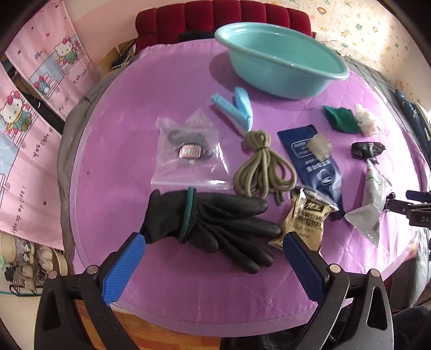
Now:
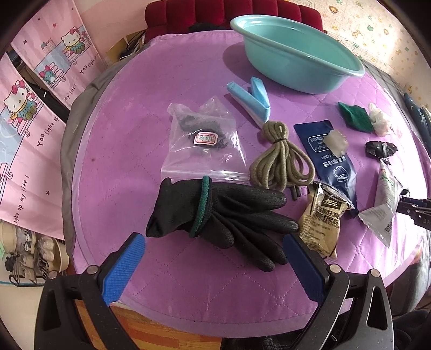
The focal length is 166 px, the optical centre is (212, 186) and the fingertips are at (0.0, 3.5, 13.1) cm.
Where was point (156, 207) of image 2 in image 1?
[146, 217]
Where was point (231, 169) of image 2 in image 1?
[216, 178]
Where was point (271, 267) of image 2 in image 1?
[256, 269]
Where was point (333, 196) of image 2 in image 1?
[316, 199]
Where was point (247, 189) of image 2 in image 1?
[229, 197]
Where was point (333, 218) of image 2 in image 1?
[315, 221]
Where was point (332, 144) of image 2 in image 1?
[315, 149]
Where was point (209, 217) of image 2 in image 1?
[194, 225]
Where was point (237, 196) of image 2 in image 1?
[220, 204]
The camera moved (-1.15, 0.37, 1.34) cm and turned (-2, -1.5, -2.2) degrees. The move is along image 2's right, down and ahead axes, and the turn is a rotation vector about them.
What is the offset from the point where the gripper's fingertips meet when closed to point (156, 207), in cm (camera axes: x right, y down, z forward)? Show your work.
Same point in image 1: (146, 217)
Lens distortion: small
Corrected for the turn = (146, 217) rotated by (2, 1.5, 2.2) degrees = (150, 208)
Parallax in x = 150 − 156 = -6 px, too small to triangulate
Depth by eye ≈ 13.6 cm
Right of the camera ≈ -4.8 cm
Down from the camera ≈ 1.9 cm
From the fingertips = (right, down, depth) − fingertips = (-4.8, 1.9, 13.6) − (0.0, 3.5, 13.1) = (-4.8, -1.6, 0.5) cm
Would closing now pinch that exact spot? maybe
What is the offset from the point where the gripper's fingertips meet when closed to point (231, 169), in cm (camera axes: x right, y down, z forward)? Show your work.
Same point in image 1: (216, 178)
Lens distortion: too large to triangulate
Depth by eye ≈ 18.7 cm
Right of the camera = (x − centre x) × depth / focal length = (231 − 212) × 18.7 / 166 = 2.1 cm
Down from the camera = (y − centre y) × depth / focal length = (169 − 186) × 18.7 / 166 = -1.9 cm
From the fingertips = (right, down, depth) − fingertips = (2.1, -1.9, 18.7) − (0.0, 3.5, 13.1) = (2.1, -5.4, 5.6) cm
Would closing now pinch that exact spot? no
